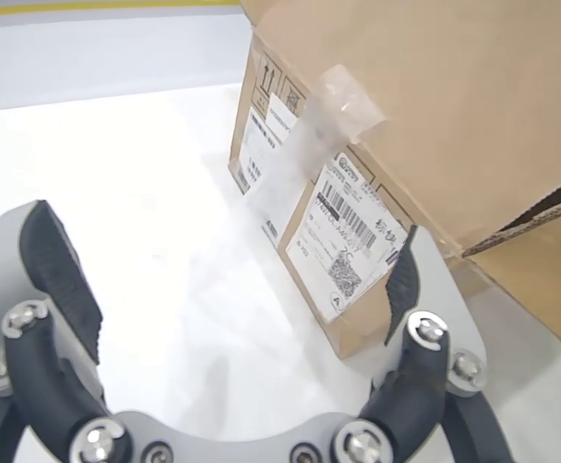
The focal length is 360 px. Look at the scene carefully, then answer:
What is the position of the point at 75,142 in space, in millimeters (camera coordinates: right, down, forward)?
(-233, -101, 368)

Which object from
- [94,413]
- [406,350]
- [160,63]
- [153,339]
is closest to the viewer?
[94,413]

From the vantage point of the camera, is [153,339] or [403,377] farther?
[153,339]

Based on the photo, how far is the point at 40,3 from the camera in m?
1.720

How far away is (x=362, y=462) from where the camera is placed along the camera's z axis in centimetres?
6.0

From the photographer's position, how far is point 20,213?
0.274 ft

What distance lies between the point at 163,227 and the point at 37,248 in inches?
10.26

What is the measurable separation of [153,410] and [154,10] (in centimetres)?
237.1

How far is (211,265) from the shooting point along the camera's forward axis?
329 millimetres

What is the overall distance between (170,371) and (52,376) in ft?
0.722

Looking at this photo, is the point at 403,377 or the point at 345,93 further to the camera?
the point at 345,93

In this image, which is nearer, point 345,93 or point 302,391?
point 345,93

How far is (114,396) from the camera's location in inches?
9.60

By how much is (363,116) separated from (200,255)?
0.190 m

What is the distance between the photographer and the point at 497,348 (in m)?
0.352

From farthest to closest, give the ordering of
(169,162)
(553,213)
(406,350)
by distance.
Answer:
(169,162), (553,213), (406,350)

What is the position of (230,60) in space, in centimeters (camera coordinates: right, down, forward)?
(-26.7, -94.1, 186.0)

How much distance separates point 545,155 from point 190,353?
0.842 feet

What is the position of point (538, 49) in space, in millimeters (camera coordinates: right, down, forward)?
(125, -88, 174)

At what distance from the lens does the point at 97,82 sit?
1479 millimetres

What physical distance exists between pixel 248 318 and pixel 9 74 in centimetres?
175.9

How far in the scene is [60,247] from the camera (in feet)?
0.309

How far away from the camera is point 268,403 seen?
273mm
